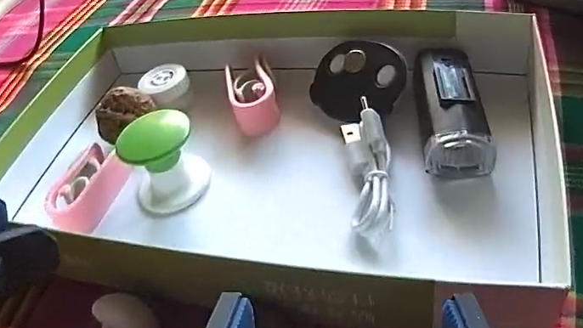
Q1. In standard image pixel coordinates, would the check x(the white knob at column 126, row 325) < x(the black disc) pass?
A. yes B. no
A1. A

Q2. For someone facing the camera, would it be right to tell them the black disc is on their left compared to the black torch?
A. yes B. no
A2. B

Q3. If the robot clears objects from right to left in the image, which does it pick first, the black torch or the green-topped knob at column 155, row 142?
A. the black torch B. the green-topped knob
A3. A

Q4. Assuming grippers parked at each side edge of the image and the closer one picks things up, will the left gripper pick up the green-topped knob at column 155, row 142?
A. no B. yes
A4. B

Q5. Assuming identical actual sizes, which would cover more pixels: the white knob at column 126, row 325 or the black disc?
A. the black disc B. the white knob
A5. B

